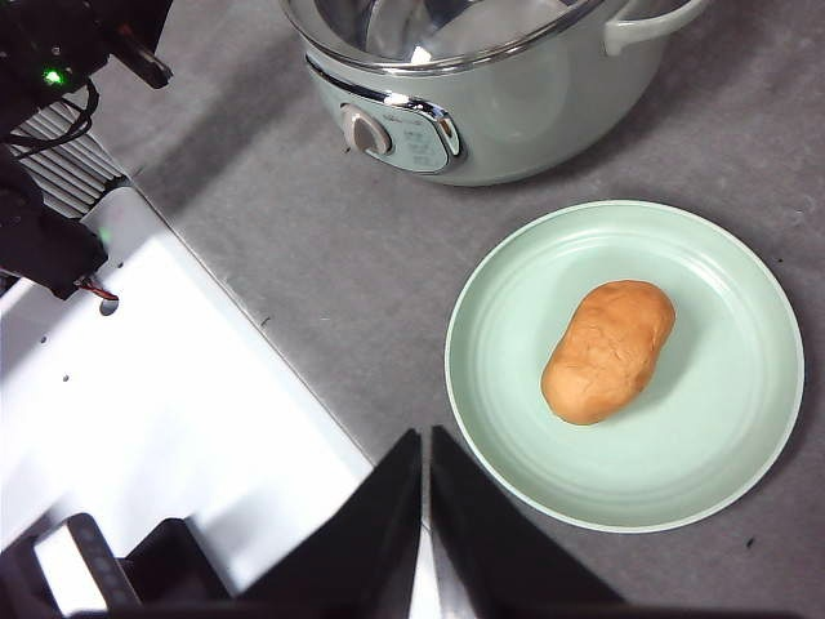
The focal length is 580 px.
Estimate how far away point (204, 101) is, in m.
0.557
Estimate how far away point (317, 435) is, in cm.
40.9
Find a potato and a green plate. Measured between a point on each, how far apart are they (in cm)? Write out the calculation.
Potato: pixel (602, 361), depth ~ 31.6 cm
Green plate: pixel (703, 432), depth ~ 33.5 cm
Offset in the image plane ~ 7.6 cm
Depth offset = 33.5 - 31.6 = 1.9 cm
Straight-line distance = sqrt(offset in the image plane**2 + depth offset**2) = sqrt(7.6**2 + 1.9**2) = 7.8 cm
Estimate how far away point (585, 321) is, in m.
0.325
